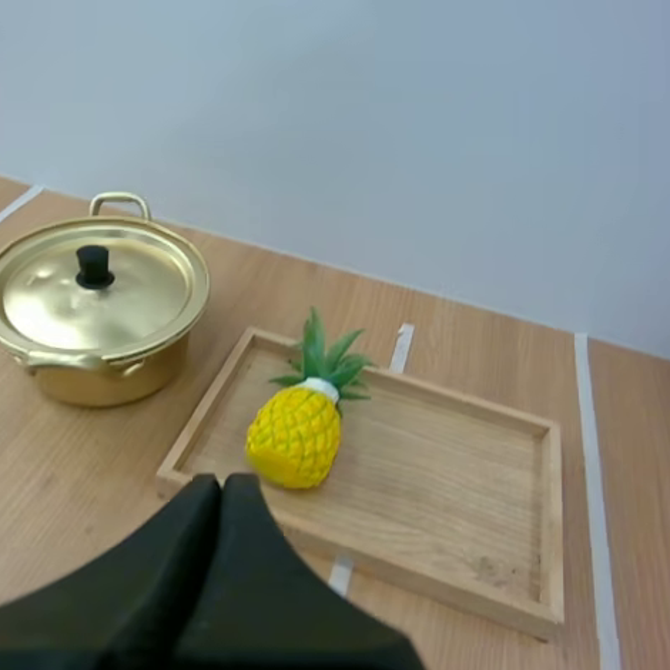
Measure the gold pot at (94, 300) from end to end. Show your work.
Actual span ≈ 16.6 cm
Endpoints: (37, 231), (173, 377)
Span in the image = √((173 - 37)² + (377 - 231)²) = 200 px
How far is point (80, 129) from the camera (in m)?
0.58
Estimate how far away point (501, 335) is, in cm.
53.3
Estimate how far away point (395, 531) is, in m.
0.37
